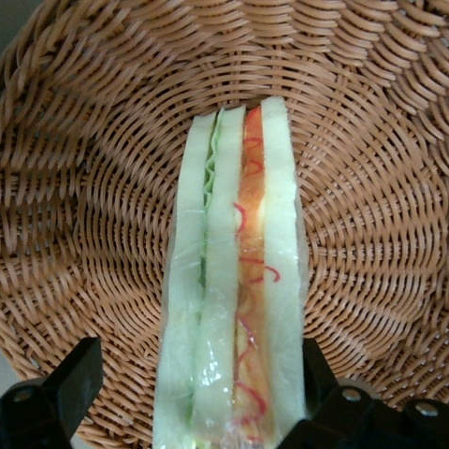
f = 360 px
When painting this scene from back to front, would the wrapped sandwich seen at [236, 281] be painted after the basket weave seen at [39, 234]?
(1) no (2) yes
Answer: (2)
If an ultrasonic sensor beside the lens pinged both, which echo would return first: the basket weave seen at [39, 234] or the wrapped sandwich seen at [236, 281]?
(1) the basket weave (2) the wrapped sandwich
Answer: (2)
Seen by the camera, which item is not farther left, the basket weave seen at [39, 234] or the wrapped sandwich seen at [236, 281]?
(1) the basket weave (2) the wrapped sandwich
Answer: (2)
Cutting the print down the middle and keeping only the left piece, would you still have most of the basket weave seen at [39, 234]?
(1) yes (2) no
Answer: (1)
